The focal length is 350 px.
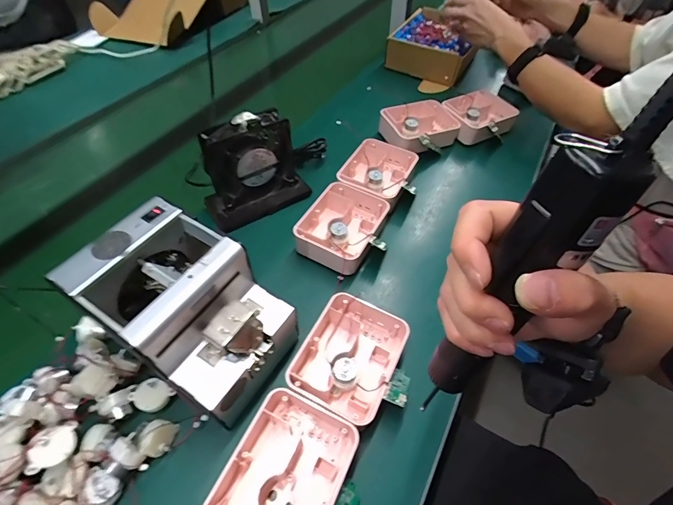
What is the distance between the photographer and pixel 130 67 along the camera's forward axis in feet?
2.904

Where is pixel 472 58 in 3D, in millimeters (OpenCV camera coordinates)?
(341, -486, 885)

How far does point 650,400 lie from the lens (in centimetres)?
49.5

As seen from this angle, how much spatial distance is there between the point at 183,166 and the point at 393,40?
545mm

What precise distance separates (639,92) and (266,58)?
92.5cm

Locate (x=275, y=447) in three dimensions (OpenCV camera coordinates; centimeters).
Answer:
(-6.2, 19.8, 35.9)

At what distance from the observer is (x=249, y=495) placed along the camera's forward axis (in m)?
0.338

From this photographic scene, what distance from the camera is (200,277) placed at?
0.316m

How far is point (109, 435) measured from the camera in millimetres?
345

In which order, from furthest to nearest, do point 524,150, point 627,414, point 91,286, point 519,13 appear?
1. point 519,13
2. point 524,150
3. point 627,414
4. point 91,286

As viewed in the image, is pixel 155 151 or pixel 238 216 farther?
pixel 155 151

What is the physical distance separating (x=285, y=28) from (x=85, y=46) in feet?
1.838

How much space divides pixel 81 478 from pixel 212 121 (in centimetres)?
63.8

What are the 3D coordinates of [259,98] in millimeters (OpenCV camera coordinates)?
(-280, -561, 1281)

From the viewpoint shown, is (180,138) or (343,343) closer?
(343,343)

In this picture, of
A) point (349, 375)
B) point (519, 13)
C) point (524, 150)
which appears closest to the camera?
point (349, 375)

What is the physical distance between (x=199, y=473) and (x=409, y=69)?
0.862 metres

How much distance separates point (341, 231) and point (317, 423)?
243mm

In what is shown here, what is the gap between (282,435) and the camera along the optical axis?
14.32 inches

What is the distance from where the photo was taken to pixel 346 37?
3.192ft

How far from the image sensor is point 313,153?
0.627 meters

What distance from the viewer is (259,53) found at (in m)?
1.044

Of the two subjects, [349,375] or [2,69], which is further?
[2,69]
